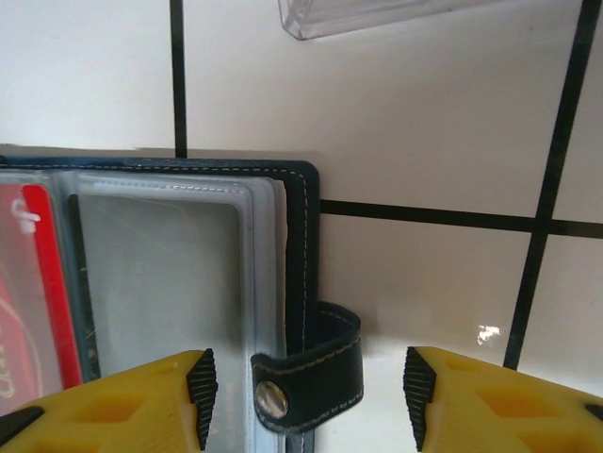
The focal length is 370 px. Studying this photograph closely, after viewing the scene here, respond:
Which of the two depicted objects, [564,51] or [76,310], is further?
[76,310]

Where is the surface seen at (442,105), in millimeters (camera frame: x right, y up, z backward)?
(35, 31, -92)

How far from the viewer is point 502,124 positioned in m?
0.090

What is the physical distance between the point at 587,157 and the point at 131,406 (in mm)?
115

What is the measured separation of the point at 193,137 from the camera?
0.107 meters

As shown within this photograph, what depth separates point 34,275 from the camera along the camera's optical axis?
0.117 m

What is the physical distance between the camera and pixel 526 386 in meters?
0.068

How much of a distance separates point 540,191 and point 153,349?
0.120 m

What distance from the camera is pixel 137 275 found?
112mm

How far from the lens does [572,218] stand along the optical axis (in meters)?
0.092

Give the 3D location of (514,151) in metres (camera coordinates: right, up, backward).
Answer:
(0.053, 0.019, -0.091)

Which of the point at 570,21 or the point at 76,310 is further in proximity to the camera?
the point at 76,310

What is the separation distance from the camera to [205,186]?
10.1cm

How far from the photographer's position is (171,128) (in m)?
0.108

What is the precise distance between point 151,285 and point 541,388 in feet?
0.330

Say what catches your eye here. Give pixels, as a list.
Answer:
- clear plastic rack (377, 16)

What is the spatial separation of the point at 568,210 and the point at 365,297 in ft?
0.186
